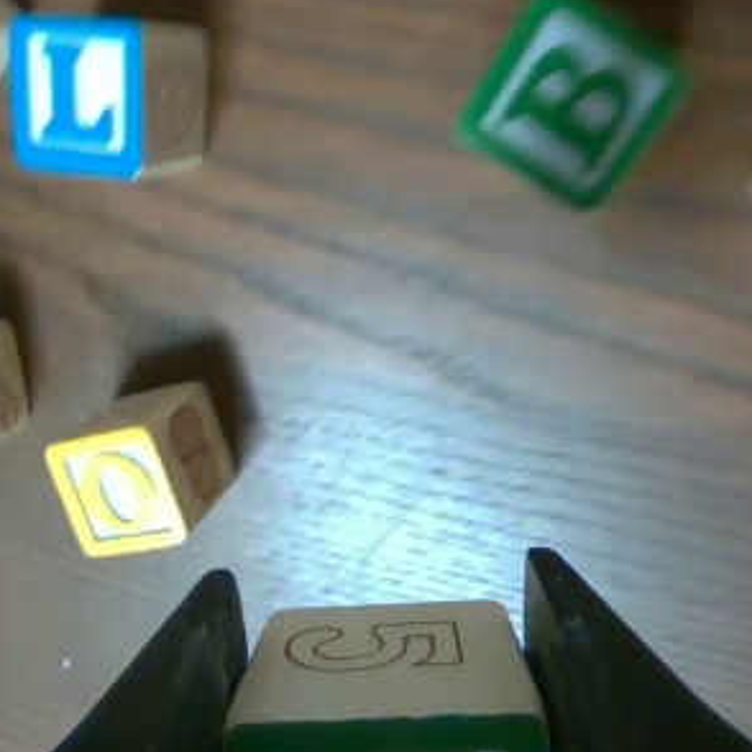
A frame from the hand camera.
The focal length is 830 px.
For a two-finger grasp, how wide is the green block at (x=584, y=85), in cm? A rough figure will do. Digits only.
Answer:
3
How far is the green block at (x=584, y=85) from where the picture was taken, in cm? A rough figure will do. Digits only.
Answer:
14
